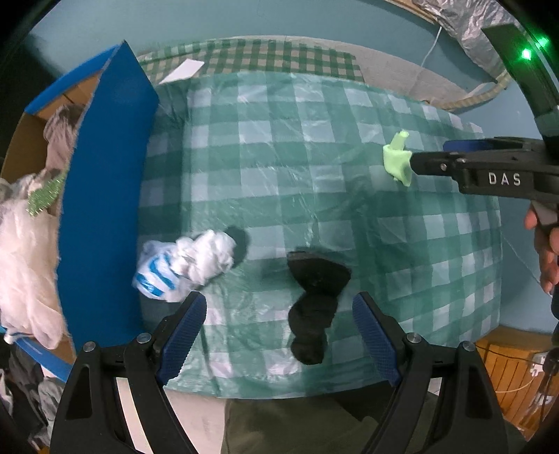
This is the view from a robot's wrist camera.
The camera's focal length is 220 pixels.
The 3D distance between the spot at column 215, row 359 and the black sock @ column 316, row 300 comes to 5 inches.
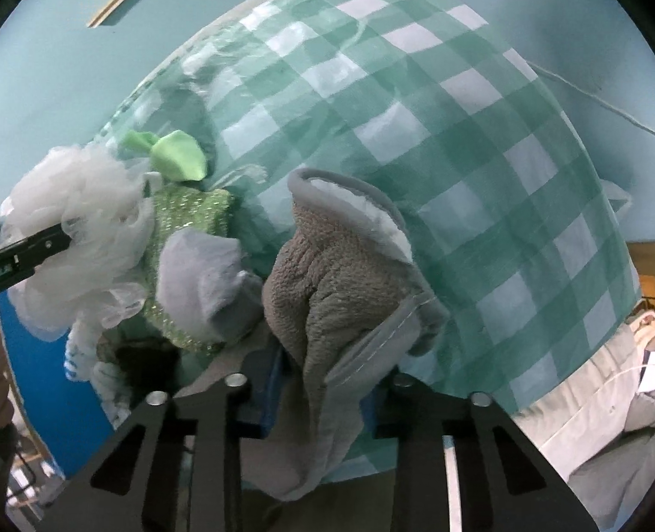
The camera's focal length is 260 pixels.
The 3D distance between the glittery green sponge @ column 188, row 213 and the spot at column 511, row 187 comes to 8 inches.
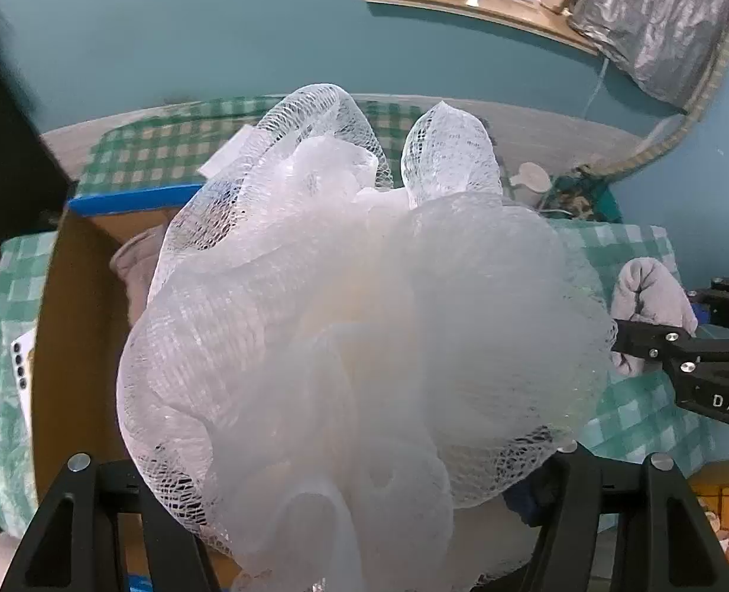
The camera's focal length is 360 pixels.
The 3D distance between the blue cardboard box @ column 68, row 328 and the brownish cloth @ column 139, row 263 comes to 4 inches.
